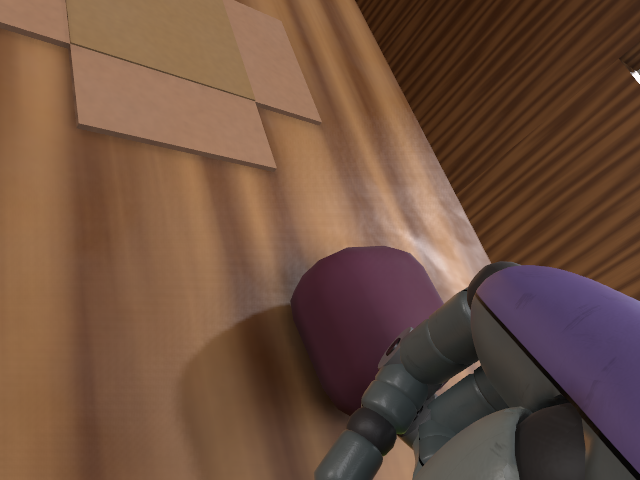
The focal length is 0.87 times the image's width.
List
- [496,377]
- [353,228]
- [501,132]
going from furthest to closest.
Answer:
1. [501,132]
2. [353,228]
3. [496,377]

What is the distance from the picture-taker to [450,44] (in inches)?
98.24

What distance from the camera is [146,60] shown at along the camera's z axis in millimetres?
279

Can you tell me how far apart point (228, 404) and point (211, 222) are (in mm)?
83

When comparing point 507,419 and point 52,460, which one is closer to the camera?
point 507,419

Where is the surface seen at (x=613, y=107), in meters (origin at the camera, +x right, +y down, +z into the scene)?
(1.004, -0.453, 1.915)

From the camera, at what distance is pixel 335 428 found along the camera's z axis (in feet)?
0.730

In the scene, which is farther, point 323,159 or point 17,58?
point 323,159

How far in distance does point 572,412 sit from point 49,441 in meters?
0.143

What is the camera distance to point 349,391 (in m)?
0.207

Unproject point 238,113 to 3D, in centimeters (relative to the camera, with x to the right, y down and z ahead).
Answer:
(-4.4, -6.8, 30.2)

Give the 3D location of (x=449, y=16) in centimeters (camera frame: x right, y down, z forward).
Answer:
(58.2, -100.5, 251.7)

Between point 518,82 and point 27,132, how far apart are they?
2261mm

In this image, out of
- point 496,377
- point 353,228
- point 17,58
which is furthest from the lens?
point 353,228

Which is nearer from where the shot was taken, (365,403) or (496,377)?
(496,377)

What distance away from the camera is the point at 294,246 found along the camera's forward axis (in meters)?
0.271

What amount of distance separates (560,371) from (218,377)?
145 millimetres

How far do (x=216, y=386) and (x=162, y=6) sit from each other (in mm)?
223

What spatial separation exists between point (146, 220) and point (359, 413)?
0.123 meters

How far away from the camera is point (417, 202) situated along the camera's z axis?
0.370m

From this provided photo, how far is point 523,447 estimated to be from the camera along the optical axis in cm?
7.7

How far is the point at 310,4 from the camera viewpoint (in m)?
0.455

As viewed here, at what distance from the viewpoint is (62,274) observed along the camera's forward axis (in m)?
0.191
